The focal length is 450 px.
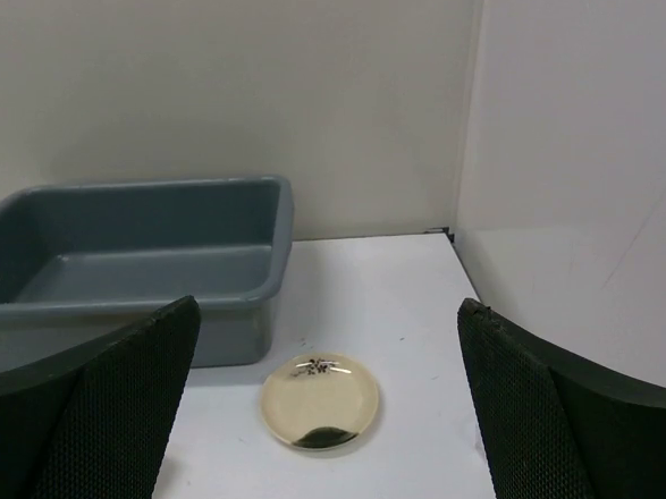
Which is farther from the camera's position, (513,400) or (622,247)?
(622,247)

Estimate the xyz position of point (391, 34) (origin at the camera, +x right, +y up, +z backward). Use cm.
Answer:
(9.7, 35.4, -72.7)

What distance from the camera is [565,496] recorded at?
0.077 m

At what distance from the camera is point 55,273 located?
83.7 cm

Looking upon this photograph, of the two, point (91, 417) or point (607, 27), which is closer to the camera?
point (91, 417)

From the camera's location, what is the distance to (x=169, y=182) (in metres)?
0.830

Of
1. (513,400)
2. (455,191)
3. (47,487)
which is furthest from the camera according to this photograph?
(455,191)

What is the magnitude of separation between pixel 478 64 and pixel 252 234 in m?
0.511

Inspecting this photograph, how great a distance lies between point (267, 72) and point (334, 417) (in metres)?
0.558

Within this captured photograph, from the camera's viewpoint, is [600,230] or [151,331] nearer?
[151,331]

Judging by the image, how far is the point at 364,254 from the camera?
85.9cm

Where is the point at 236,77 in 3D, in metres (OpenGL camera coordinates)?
(-0.163, 0.291, -0.754)

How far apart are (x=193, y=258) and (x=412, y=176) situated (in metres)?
0.454

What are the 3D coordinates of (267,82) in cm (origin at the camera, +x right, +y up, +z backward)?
(-11.2, 28.6, -76.1)

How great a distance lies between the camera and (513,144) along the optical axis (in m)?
0.631

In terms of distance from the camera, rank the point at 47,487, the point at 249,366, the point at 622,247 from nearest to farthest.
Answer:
the point at 47,487
the point at 622,247
the point at 249,366

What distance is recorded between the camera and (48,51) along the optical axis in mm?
720

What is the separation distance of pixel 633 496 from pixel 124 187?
0.887 m

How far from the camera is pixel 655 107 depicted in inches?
14.13

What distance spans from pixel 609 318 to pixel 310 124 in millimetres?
571

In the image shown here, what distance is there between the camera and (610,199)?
0.423 metres

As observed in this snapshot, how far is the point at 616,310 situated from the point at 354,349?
0.345 metres

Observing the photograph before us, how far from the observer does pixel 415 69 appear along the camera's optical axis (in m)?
0.759
